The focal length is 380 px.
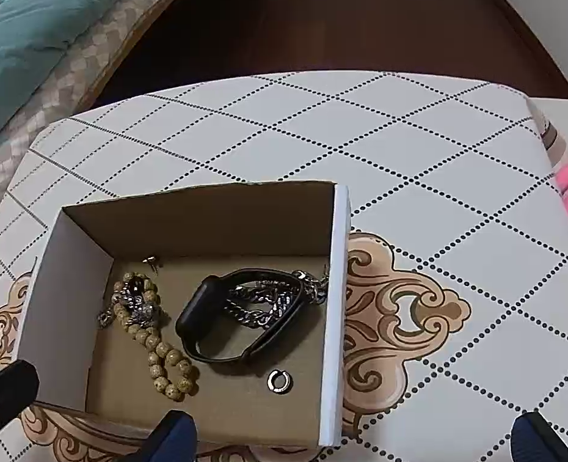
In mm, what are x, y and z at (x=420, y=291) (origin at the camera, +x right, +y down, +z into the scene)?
(81, 35, 212)

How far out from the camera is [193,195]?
0.638ft

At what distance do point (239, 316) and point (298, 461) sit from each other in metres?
0.090

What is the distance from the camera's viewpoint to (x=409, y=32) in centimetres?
115.7

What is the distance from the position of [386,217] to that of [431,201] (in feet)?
0.113

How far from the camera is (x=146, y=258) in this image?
0.255 meters

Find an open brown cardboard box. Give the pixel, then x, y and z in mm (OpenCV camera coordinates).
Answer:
[210, 222], at (-42, -6, 215)

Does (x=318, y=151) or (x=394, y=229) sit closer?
(x=394, y=229)

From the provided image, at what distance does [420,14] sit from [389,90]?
4.069ft

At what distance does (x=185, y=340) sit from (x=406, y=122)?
232mm

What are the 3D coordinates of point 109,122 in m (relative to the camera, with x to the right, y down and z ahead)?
(-0.192, -0.124, 0.369)

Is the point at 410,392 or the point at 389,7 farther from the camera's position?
the point at 389,7

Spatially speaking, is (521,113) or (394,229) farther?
(521,113)

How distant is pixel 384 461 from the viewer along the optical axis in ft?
0.543

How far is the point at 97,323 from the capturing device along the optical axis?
0.782 feet

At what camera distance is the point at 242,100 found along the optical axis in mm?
337

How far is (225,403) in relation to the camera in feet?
0.646

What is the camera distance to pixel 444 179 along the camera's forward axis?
25.3cm
